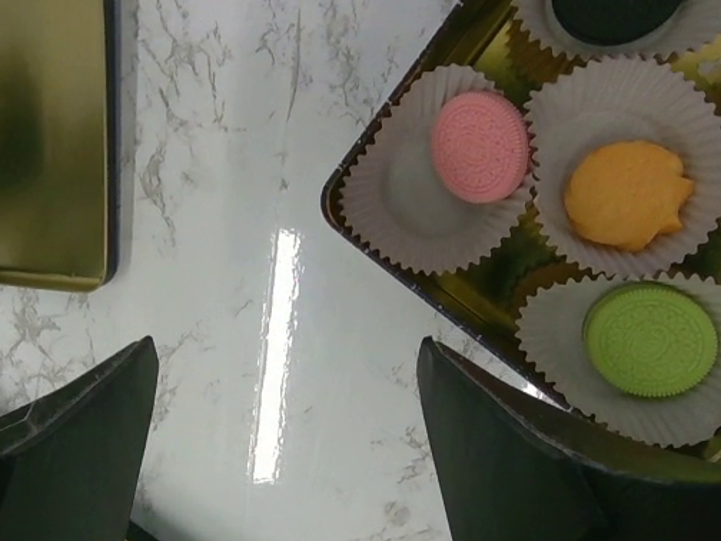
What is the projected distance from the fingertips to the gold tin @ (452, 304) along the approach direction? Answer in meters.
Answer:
About 0.05 meters.
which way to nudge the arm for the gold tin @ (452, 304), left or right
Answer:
Right.
